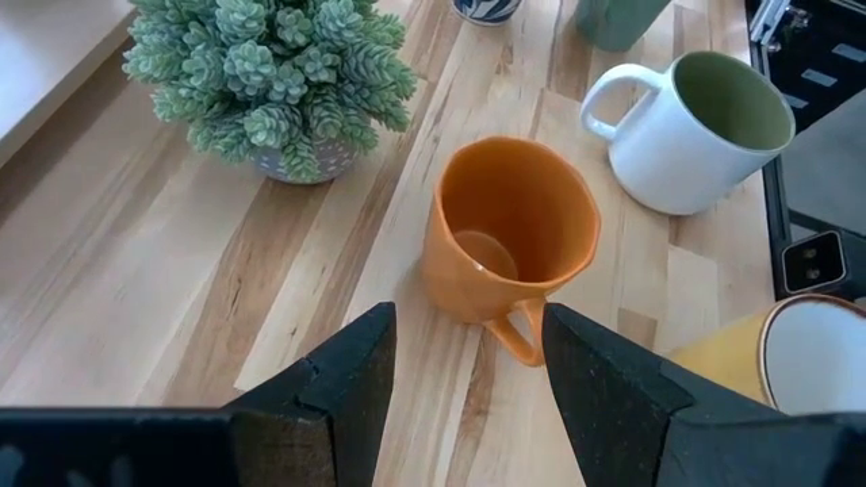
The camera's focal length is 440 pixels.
The lateral shift required before the jaws line up with the orange mug is 4 centimetres to the right.
Measured at the fingertips, my distance to the handle @ column 620, row 73 is 28 centimetres.
The remaining forward travel before the fingers are even with the orange mug is 18 centimetres.
